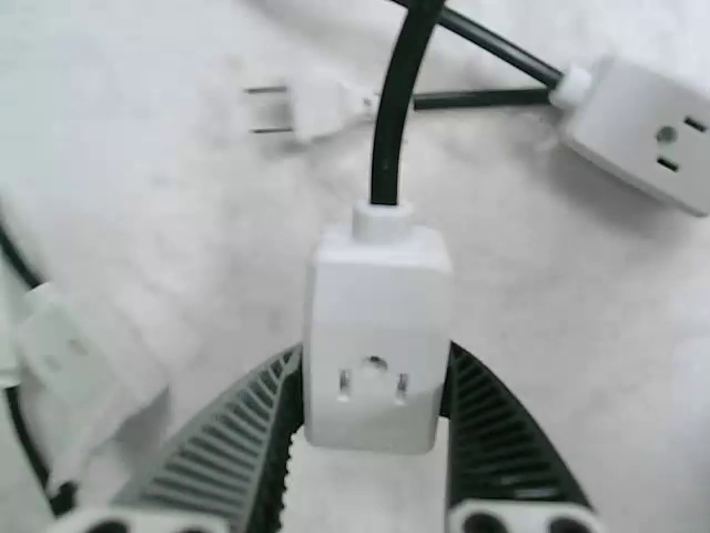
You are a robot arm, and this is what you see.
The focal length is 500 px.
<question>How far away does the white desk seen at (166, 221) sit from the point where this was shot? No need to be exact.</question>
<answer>approx. 17cm</answer>
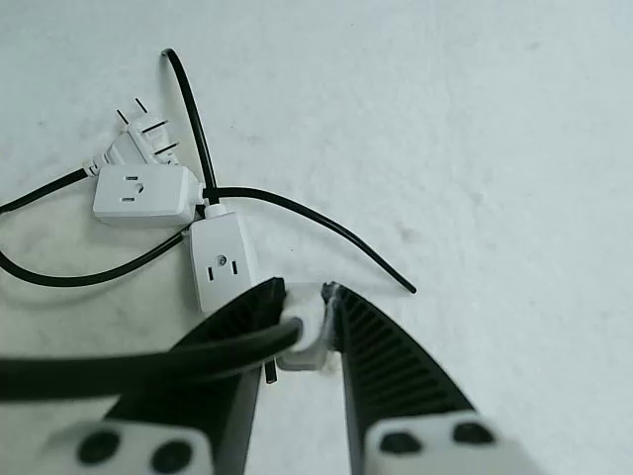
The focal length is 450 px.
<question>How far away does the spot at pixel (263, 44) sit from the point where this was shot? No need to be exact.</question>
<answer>approx. 29cm</answer>
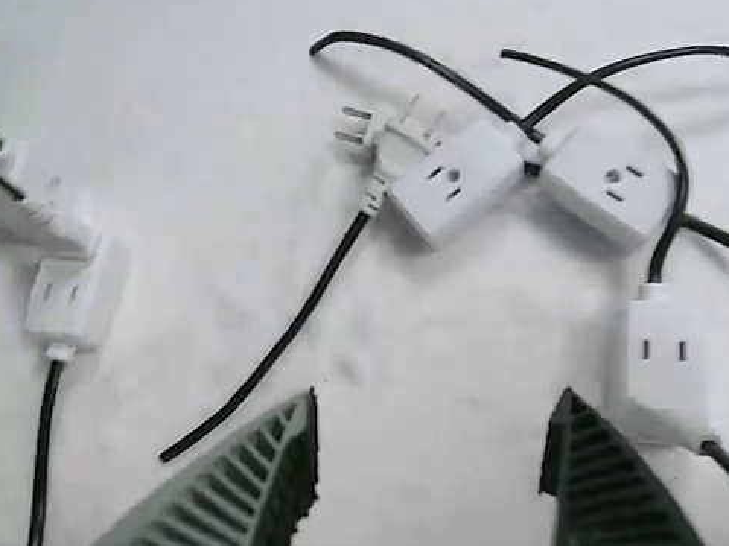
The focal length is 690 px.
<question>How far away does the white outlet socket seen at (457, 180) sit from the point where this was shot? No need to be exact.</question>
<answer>approx. 26cm</answer>
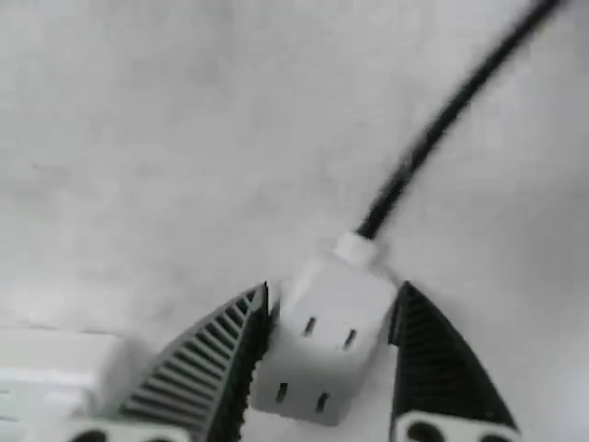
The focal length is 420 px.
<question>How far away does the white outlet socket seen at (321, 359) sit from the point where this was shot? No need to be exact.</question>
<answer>approx. 12cm</answer>
